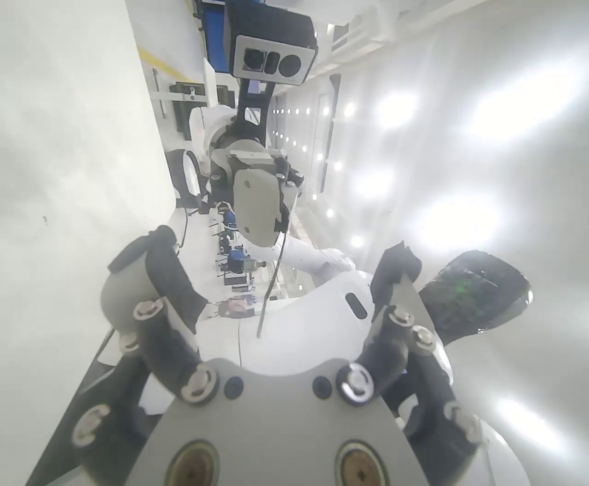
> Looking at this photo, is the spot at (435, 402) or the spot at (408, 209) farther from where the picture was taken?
spot at (408, 209)
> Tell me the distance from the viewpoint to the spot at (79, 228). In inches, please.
12.5
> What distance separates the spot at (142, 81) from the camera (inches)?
21.8
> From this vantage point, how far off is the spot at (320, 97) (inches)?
246.8
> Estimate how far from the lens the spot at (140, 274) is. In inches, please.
3.3
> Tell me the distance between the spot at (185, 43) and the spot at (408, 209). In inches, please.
207.3
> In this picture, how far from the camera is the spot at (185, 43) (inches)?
136.9
